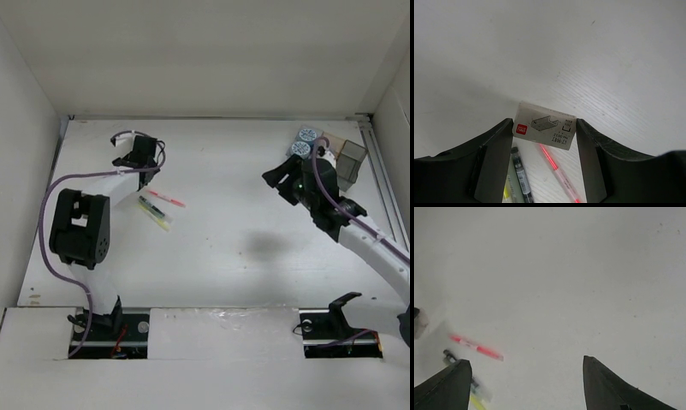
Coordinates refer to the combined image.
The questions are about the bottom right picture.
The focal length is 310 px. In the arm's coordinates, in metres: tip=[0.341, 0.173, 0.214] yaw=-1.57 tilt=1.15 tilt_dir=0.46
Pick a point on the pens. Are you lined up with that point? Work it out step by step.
Pens: at (477, 348)
Where the gripper would land if lowered straight down: (679, 356)
Error right in the image ≈ -0.302 m
Error up in the image ≈ 0.013 m
Image right, in the arm's axes = (cos(yaw), sin(yaw)) = (cos(-1.57), sin(-1.57)) = (0.001, -1.000)
Image up, in the arm's axes = (-sin(yaw), cos(yaw)) = (1.000, 0.001)
Move = error right × image right + error up × image up = -0.302 × (0.001, -1.000) + 0.013 × (1.000, 0.001) = (0.013, 0.302) m
Target = tip + move = (0.341, 0.173) + (0.013, 0.302) = (0.354, 0.475) m
Distance to move = √(0.013² + 0.302²) = 0.302 m
Lined up (within 0.02 m)? 0.302 ≥ 0.02, so no
